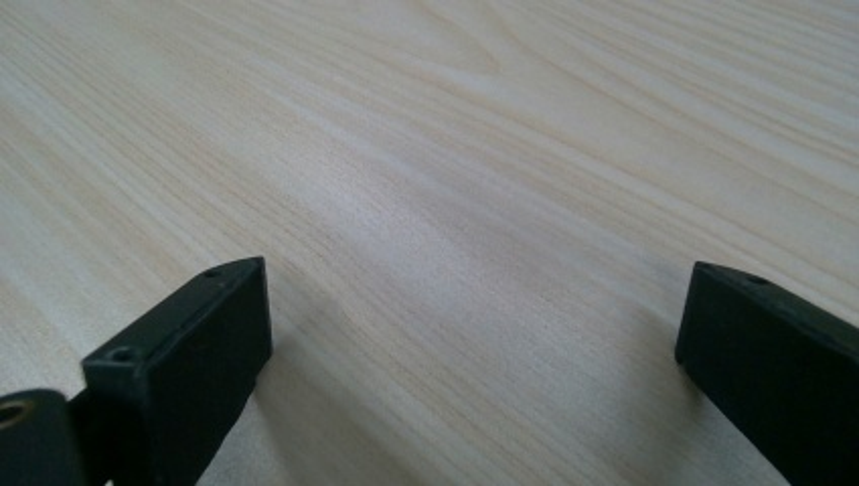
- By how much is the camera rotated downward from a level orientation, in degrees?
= 63
